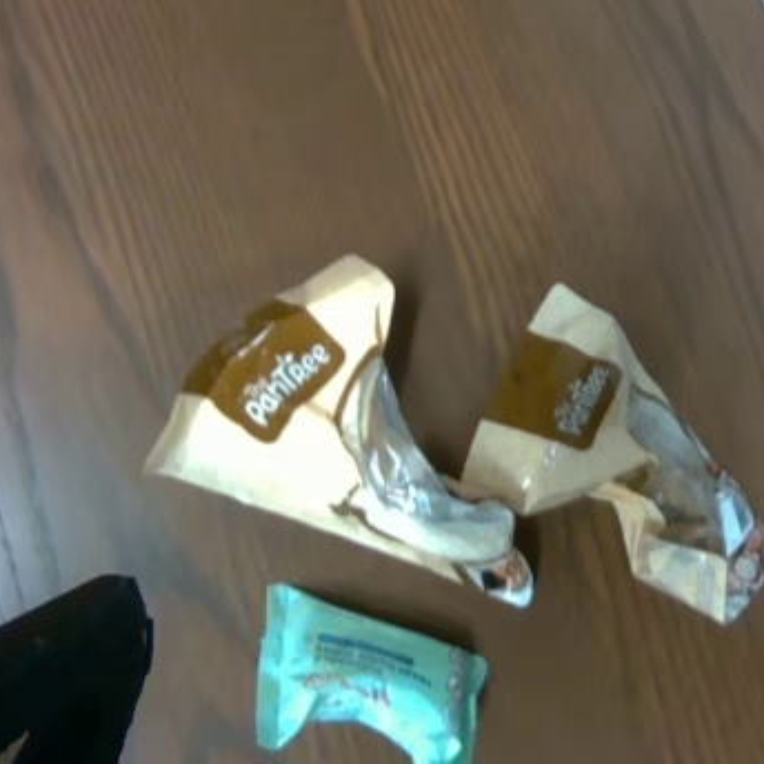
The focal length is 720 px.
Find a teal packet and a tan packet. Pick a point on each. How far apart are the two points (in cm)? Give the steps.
Teal packet: at (347, 671), depth ≈ 33.3 cm
Tan packet: at (580, 434), depth ≈ 40.3 cm
Offset across the image ≈ 15.6 cm
Depth offset = 40.3 − 33.3 = 7.0 cm
Straight-line distance = √(offset across the image² + depth offset²) = √(15.6² + 7.0²) = 17.1 cm
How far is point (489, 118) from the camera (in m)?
0.478
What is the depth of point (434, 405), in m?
0.428
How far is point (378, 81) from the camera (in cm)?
45.5
